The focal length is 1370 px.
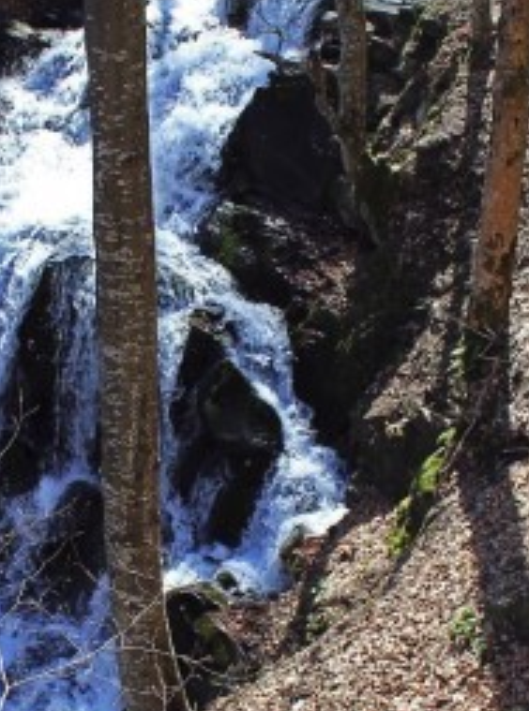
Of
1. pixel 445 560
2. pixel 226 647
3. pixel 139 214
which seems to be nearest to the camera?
pixel 139 214

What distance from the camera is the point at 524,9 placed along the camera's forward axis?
27.8ft

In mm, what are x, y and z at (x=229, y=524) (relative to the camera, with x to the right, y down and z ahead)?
(-325, 1541, 12510)

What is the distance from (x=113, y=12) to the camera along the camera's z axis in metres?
6.02

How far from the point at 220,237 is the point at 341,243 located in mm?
1250

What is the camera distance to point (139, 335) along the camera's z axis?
21.1 ft

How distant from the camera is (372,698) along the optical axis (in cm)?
790

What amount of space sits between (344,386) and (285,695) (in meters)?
4.47

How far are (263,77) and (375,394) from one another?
512 cm

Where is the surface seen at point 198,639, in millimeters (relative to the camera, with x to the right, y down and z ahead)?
(-522, 2236, 10745)

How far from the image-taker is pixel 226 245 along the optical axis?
14219mm

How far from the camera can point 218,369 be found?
13.0 meters

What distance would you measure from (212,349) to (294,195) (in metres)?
2.35

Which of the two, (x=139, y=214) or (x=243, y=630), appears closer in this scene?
(x=139, y=214)

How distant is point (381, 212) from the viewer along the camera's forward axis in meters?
13.0

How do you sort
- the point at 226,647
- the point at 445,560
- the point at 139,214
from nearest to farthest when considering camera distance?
the point at 139,214, the point at 445,560, the point at 226,647

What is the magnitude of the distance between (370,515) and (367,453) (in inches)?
25.1

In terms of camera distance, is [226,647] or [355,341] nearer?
[226,647]

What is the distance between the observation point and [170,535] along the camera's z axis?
12.7 m

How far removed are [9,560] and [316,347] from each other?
3.66 m

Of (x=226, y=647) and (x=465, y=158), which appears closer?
(x=226, y=647)

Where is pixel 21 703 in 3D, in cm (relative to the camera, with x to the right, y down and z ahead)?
(-208, 298, 1153)

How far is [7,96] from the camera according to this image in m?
16.8
